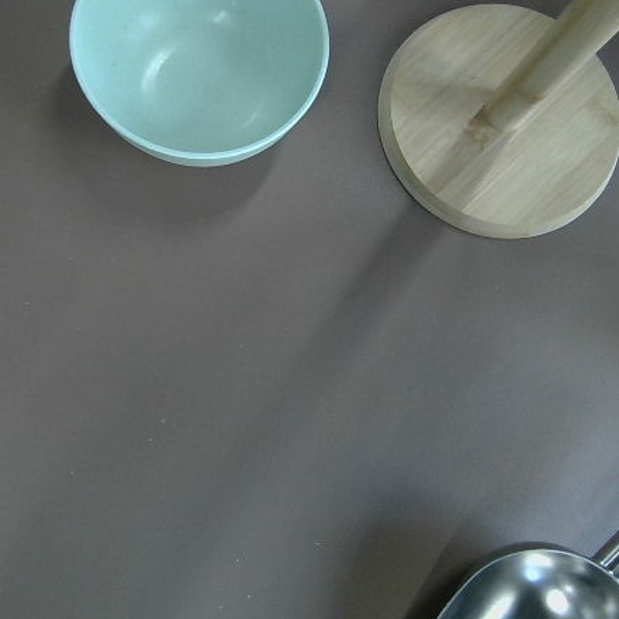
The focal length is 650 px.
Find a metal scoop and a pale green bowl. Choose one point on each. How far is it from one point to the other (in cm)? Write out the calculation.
Metal scoop: at (539, 595), depth ~ 32.8 cm
Pale green bowl: at (200, 54), depth ~ 38.7 cm
Offset in the image plane ~ 34.3 cm
Depth offset = 38.7 - 32.8 = 5.9 cm
Total distance = sqrt(offset in the image plane**2 + depth offset**2) = sqrt(34.3**2 + 5.9**2) = 34.8 cm
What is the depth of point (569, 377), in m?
0.37
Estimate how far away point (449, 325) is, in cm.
37.4
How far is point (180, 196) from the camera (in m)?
0.38
